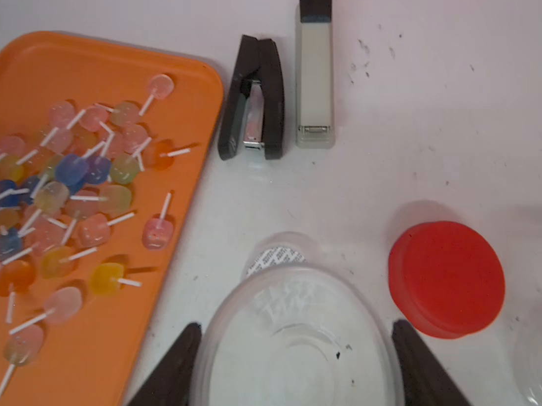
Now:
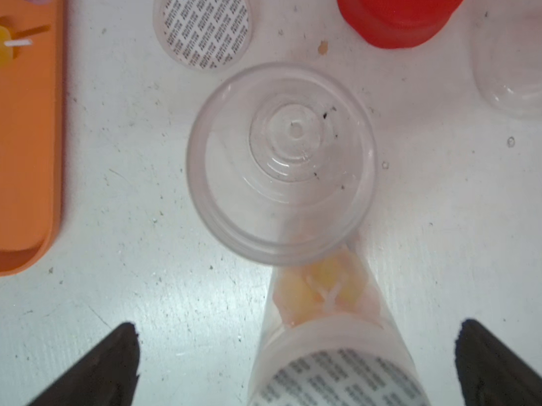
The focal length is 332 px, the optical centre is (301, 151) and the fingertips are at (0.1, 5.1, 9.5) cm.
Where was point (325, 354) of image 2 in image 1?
out of view
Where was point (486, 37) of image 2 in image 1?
[520, 341]
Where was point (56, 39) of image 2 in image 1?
[158, 280]
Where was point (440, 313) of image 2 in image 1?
out of view
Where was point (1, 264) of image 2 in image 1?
out of view
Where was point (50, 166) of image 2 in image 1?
[112, 404]
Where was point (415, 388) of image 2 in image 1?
out of view
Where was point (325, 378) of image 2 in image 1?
out of view
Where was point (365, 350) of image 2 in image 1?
out of view
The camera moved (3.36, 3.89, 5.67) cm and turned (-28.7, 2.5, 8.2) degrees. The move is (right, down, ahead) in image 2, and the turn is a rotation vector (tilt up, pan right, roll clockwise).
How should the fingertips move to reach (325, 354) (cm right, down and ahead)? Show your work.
Same point in image 1: out of view, so can't triangulate
Depth: about 8.9 cm
Right of the camera: about 0.7 cm
Down from the camera: about 5.1 cm
Offset = (right, down, depth) - fingertips = (0.7, 5.1, 8.9) - (0.1, 5.1, 9.5) = (0.6, 0.0, -0.6) cm
Between the fingers? yes
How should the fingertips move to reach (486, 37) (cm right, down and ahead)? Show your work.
Same point in image 1: (520, 341)
Lens distortion: small, but non-square pixels can throw off triangulation
Depth: about 19.8 cm
Right of the camera: about 11.1 cm
Down from the camera: about -6.4 cm
Offset = (right, down, depth) - fingertips = (11.1, -6.4, 19.8) - (0.1, 5.1, 9.5) = (11.0, -11.5, 10.3) cm
Between the fingers? no
